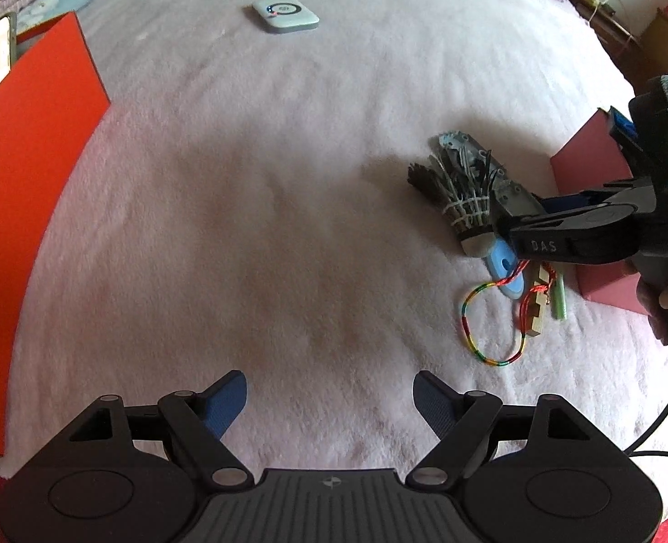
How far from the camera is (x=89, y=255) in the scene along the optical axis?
19.5cm

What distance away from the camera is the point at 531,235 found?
16.9 centimetres

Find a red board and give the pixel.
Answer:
[19,165]

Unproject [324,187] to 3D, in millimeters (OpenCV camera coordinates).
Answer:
(-6, -61, 239)

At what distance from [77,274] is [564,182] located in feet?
1.43

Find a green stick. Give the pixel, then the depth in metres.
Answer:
[560,297], 0.235 metres

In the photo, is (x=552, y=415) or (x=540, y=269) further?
(x=540, y=269)

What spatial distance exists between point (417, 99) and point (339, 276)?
20.6 cm

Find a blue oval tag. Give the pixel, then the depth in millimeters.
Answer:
(503,265), 242 millimeters

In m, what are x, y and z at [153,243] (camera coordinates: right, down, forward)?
(-0.121, -0.020, 0.205)

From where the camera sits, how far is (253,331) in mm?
195

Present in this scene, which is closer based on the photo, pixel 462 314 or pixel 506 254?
pixel 462 314

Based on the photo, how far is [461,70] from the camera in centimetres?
33.8

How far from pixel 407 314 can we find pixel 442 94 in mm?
241

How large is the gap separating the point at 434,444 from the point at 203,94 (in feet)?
1.09

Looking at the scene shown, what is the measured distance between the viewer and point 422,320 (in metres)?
0.21

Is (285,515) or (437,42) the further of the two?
(437,42)

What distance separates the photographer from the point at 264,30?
314mm

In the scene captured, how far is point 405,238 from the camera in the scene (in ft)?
0.77

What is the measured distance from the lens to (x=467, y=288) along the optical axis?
228 millimetres
